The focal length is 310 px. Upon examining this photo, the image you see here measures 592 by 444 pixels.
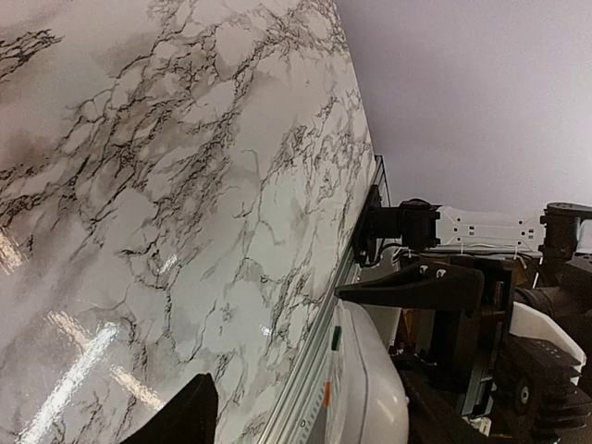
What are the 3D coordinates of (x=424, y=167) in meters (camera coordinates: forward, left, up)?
(0.708, -0.296, 0.147)

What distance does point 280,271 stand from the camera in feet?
1.08

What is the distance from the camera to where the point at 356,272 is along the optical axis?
558 millimetres

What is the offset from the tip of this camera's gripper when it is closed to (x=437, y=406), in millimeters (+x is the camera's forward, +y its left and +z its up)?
(-26, -34, 7)

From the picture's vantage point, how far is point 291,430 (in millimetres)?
347

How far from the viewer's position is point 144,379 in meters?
0.17

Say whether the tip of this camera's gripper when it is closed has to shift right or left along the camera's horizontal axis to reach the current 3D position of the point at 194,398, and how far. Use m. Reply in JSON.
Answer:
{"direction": "left", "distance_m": 0.031}

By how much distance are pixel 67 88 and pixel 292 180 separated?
0.26m

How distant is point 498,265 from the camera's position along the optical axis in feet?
0.50

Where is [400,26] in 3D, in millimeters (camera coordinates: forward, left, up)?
(520, -198, 408)

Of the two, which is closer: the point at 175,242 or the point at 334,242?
the point at 175,242

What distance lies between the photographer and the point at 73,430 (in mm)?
121

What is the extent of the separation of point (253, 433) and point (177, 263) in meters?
0.21

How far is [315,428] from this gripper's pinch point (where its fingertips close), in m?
0.41

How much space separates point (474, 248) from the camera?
18.61 inches

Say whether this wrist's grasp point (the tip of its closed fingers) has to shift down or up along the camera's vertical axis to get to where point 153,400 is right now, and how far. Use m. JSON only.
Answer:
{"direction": "down", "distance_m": 0.066}

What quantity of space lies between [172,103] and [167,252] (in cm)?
10.7

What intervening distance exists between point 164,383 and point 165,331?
39mm

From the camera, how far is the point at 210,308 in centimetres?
23.6

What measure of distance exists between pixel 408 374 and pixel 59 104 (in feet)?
0.67

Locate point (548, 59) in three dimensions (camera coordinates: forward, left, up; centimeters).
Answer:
(43.1, -49.8, 34.1)

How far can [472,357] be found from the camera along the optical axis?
0.15m

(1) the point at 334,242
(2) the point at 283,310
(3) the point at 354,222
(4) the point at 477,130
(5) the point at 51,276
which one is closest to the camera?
(5) the point at 51,276

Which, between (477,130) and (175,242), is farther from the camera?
(477,130)

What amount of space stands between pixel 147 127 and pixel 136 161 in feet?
0.08

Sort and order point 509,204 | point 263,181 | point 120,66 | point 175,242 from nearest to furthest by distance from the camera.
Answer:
point 120,66 → point 175,242 → point 263,181 → point 509,204

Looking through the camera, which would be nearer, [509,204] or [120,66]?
[120,66]
